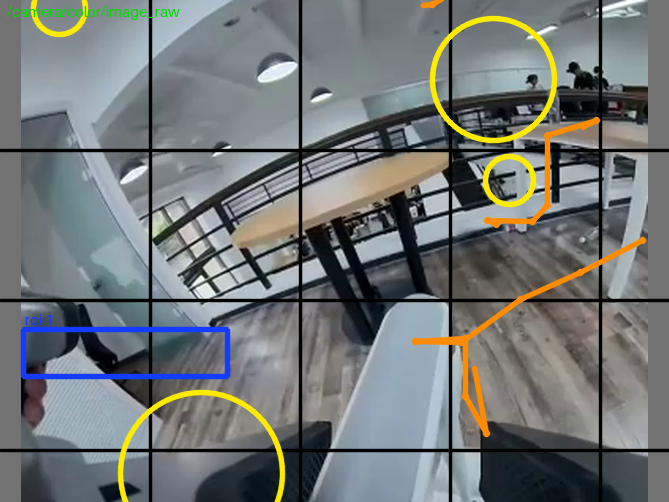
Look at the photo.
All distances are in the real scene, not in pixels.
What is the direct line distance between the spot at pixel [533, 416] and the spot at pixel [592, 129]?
About 1403 mm, straight-line.
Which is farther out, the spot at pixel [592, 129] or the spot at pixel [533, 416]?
The more distant is the spot at pixel [592, 129].
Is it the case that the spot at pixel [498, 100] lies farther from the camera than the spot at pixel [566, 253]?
yes
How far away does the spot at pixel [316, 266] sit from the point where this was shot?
It's 2115 mm away.
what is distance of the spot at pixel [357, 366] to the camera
Maybe 1050 mm.
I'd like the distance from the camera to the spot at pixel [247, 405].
It's 1154 mm away.
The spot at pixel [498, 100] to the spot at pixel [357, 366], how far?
Roughly 1899 mm in a straight line.
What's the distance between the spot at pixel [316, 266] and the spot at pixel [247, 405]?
They're about 1232 mm apart.
